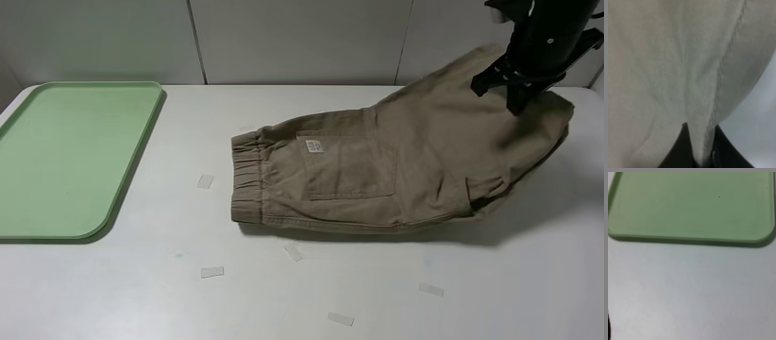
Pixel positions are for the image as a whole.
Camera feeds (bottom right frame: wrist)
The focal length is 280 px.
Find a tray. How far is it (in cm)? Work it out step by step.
Pixel: (691, 187)
Endpoints: (610, 189), (773, 189)
Size in the image = 773 - 610 = 163 px
True size ~ 26.4 cm
Depth = focal length * true size / size in the image = 280 * 26.4 / 163 = 45.3 cm
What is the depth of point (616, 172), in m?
0.479
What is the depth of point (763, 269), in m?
0.382
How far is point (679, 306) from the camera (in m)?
0.361
